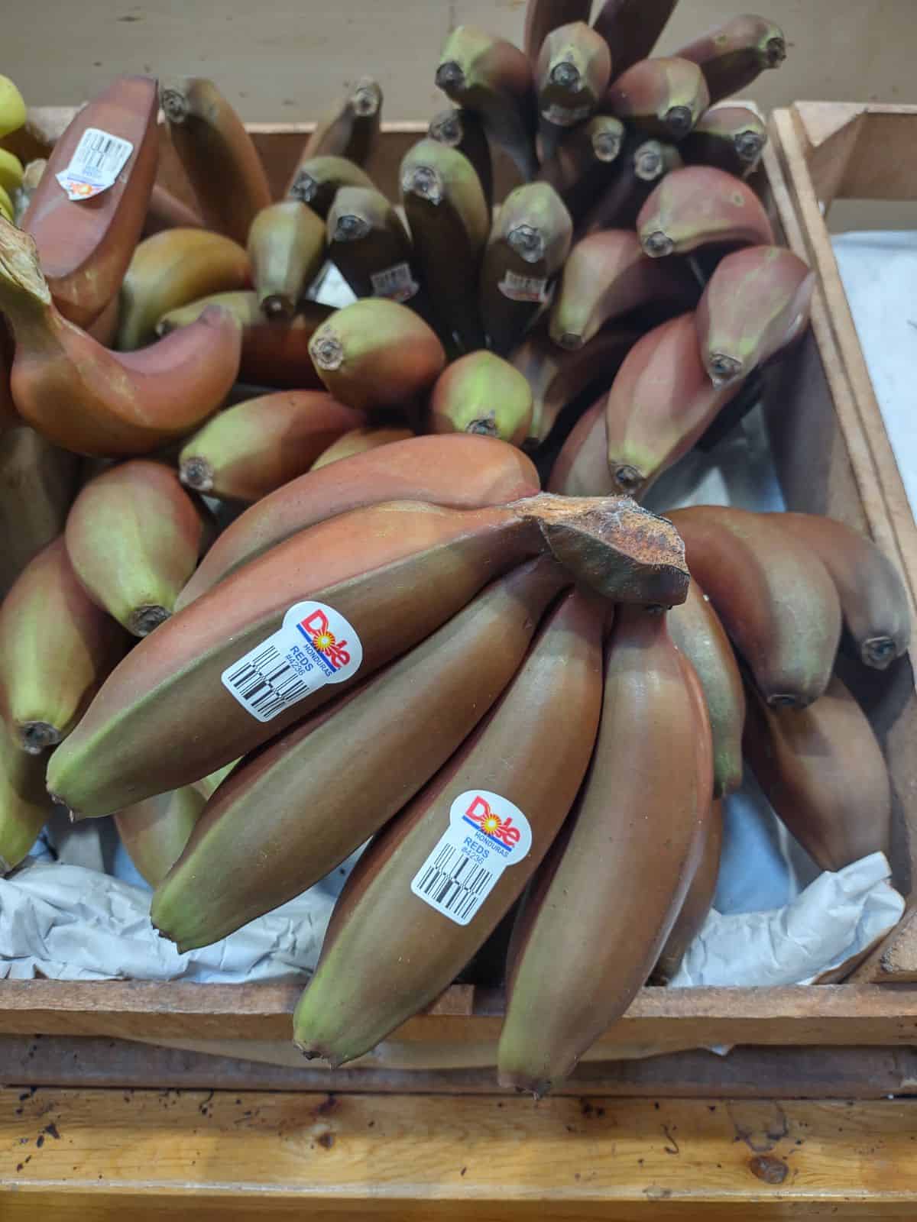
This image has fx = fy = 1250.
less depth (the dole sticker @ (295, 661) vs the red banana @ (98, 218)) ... The dole sticker
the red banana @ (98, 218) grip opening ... 1.7 inches
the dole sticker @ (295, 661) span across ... 0.8 inches
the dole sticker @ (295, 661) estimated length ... 1.6 inches
